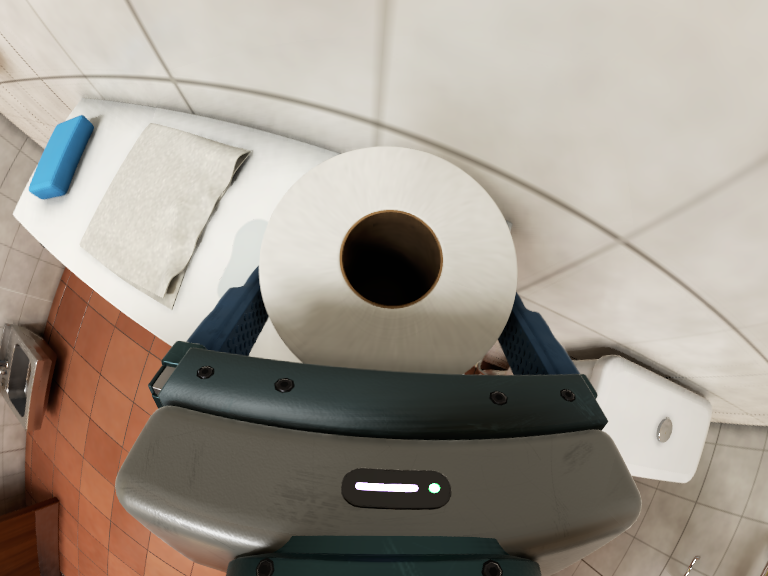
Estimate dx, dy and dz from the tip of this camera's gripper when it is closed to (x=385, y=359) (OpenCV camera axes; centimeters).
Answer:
(0.0, 2.7, -4.3)

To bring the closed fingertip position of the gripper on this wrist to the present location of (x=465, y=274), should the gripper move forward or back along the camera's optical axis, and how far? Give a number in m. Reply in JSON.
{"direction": "back", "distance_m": 0.034}

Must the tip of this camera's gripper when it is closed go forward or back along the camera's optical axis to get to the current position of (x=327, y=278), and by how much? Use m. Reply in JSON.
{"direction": "back", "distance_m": 0.037}

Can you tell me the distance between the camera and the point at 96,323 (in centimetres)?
108.8

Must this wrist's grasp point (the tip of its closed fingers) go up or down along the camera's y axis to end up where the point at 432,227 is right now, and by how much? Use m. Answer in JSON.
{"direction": "up", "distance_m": 0.026}

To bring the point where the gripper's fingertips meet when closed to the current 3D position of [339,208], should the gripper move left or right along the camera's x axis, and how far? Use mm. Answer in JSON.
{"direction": "left", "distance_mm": 20}

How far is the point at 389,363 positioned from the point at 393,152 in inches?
3.71

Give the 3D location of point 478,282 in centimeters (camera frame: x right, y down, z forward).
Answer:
(3.9, -0.2, 13.0)

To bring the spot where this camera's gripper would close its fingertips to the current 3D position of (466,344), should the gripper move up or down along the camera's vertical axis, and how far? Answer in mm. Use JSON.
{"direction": "down", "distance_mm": 22}

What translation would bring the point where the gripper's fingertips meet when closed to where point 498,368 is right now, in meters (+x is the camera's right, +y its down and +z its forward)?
(0.441, 0.310, 0.995)

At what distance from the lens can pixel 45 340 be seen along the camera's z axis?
1.035 meters

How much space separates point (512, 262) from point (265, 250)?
0.106 metres

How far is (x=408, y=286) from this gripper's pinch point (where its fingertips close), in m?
0.061

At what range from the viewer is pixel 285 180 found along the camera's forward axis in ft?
0.790

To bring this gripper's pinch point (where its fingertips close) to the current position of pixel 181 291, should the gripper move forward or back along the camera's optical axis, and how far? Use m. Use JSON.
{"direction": "forward", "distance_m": 0.054}

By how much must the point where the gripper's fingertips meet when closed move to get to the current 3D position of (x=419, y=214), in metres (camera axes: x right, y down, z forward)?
(0.014, -0.032, -0.029)

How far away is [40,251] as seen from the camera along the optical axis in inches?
36.48

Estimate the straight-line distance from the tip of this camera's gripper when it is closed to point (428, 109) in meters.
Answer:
0.109

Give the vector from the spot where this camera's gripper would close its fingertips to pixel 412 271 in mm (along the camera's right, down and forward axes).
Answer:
(16, -10, 30)

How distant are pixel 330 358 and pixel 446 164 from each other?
100 millimetres
